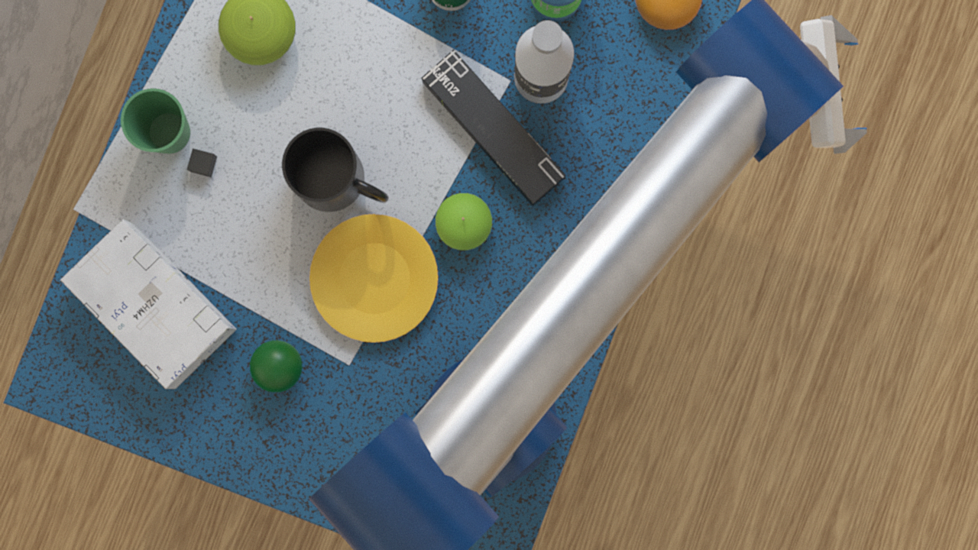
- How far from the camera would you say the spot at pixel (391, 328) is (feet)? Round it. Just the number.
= 6
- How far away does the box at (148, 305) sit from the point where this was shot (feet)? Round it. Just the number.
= 6
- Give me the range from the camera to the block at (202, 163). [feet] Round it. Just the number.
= 6
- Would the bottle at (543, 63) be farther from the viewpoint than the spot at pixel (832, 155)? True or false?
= false
